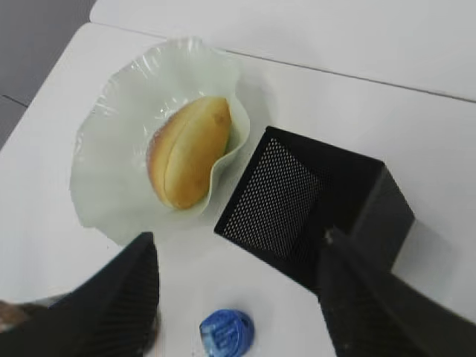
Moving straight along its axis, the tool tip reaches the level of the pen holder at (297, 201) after 128 mm.
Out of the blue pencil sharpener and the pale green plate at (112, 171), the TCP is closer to the blue pencil sharpener.
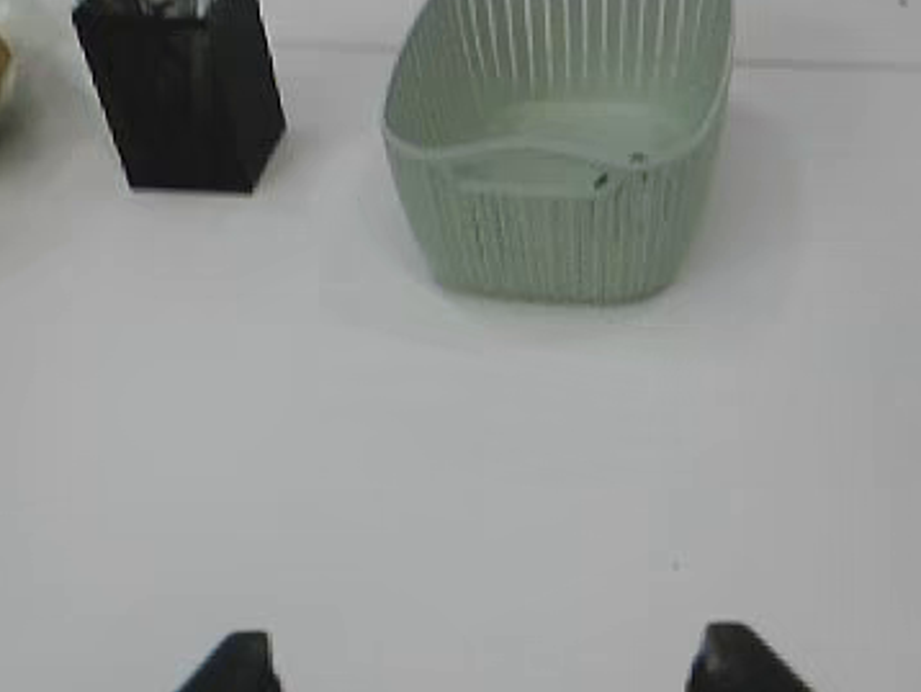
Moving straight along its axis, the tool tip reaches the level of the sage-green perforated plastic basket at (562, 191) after 428 mm.
